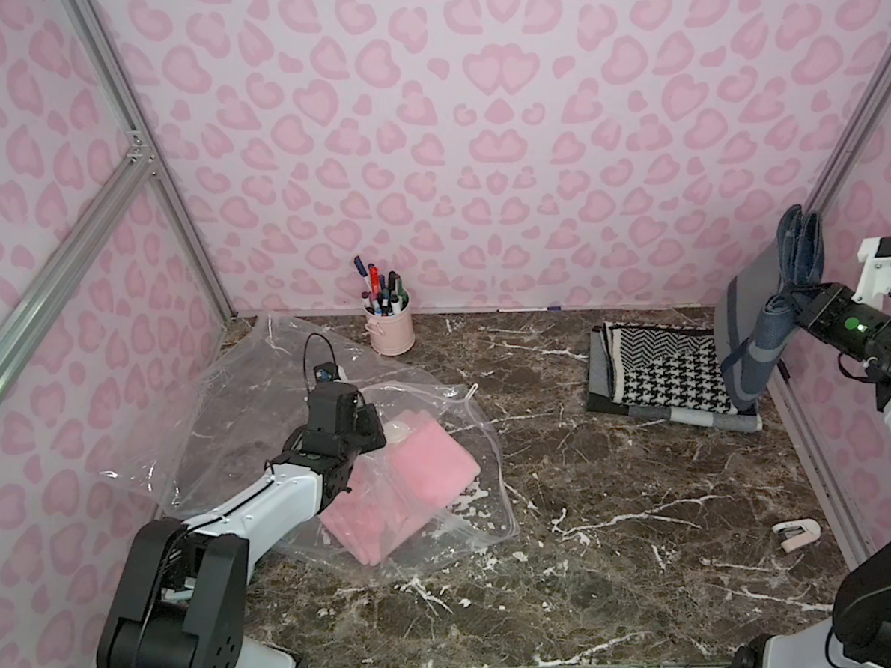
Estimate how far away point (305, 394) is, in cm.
71.9
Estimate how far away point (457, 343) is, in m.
1.18
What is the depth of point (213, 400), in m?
0.98
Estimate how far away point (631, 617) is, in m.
0.83
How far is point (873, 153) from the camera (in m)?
0.94
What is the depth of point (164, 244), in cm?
104.2
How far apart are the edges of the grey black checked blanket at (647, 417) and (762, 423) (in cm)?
20.2
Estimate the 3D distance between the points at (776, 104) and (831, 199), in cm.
22.1
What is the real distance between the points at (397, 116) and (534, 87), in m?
0.23
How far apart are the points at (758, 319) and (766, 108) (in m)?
0.42
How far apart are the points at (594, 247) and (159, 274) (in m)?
0.84
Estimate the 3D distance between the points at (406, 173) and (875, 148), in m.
0.80
